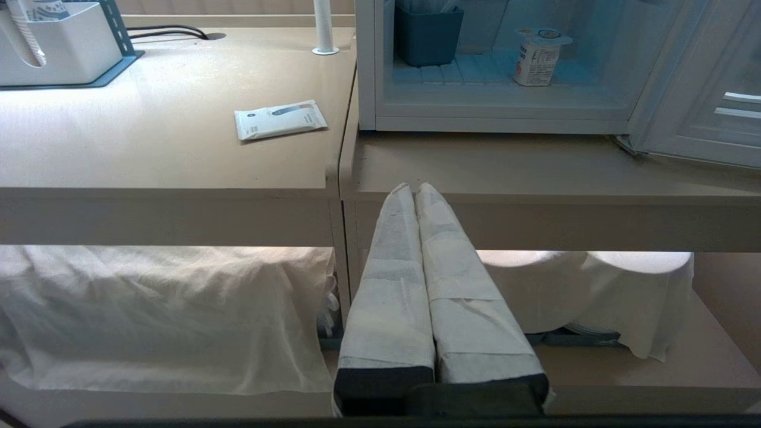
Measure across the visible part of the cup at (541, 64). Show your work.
Real size ≈ 7.2 cm
Endpoints: (540, 86), (545, 29)
Apparent size = √((545 - 540)² + (86 - 29)²) = 57 px
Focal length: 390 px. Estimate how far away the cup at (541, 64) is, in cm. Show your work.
Depth = focal length · real size / apparent size = 390 · 7.2 / 57 = 49.3 cm
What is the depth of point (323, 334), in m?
0.809
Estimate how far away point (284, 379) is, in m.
0.777
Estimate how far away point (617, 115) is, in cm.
50.1
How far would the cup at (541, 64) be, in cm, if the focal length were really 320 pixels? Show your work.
Depth = focal length · real size / apparent size = 320 · 7.2 / 57 = 40.4 cm
